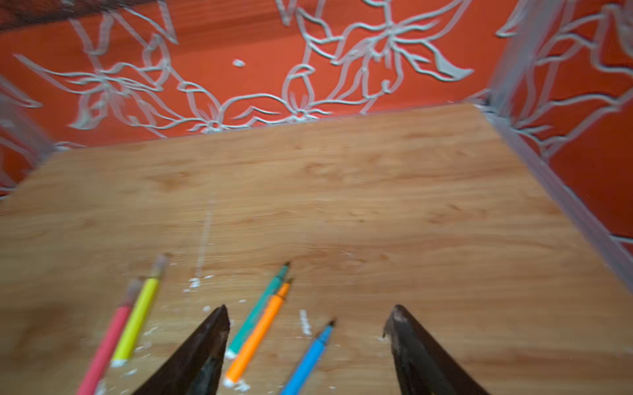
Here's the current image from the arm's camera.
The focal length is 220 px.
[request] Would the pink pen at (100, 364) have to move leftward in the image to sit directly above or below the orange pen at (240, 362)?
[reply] no
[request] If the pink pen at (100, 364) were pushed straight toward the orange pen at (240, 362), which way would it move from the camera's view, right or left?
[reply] right
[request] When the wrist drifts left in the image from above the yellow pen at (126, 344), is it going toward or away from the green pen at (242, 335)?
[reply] away from
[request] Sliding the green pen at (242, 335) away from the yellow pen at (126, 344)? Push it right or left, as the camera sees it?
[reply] right
